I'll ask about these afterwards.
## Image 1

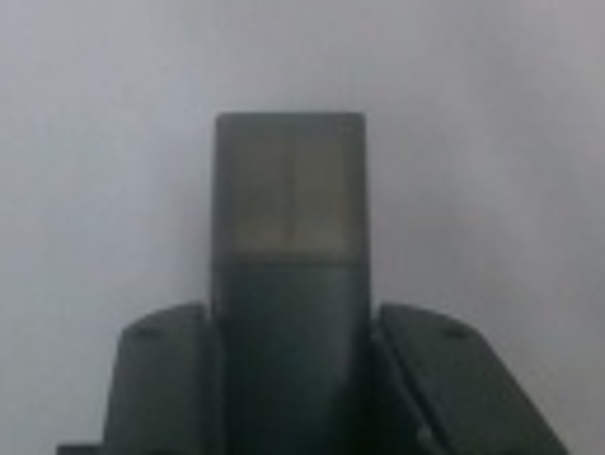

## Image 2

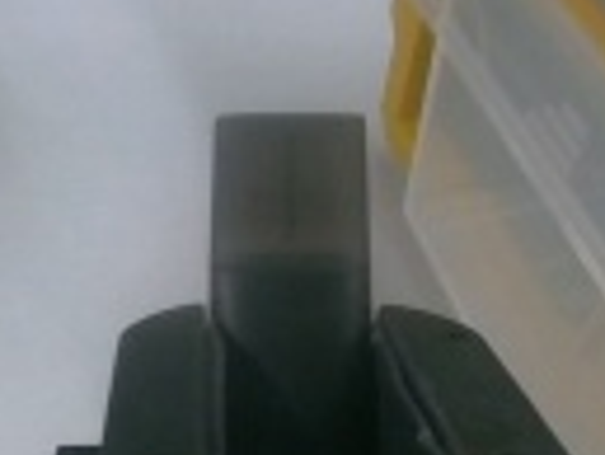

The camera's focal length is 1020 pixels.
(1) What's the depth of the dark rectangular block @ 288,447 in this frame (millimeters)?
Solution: Maybe 94 mm.
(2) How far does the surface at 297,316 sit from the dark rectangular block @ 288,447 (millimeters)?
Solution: Straight line: 12 mm.
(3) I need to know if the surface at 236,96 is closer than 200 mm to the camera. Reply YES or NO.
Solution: NO
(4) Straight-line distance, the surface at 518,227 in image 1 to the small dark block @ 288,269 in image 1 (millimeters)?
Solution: About 47 mm, straight-line.
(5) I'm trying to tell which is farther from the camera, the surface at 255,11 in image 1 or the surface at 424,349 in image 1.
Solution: My answer is the surface at 255,11 in image 1.
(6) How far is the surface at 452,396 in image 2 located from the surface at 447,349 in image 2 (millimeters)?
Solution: approx 10 mm
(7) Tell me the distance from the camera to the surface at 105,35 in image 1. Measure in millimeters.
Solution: It's 139 mm away.
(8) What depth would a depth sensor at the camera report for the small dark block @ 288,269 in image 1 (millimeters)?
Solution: Looks like 95 mm.
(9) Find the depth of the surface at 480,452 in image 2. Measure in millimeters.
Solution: Around 75 mm.
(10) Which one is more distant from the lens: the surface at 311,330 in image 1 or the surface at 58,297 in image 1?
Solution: The more distant is the surface at 58,297 in image 1.
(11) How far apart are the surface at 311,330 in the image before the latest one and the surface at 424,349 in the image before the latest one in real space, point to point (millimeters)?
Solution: I'd say 10 mm.
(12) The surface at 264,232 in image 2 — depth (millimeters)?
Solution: About 103 mm.
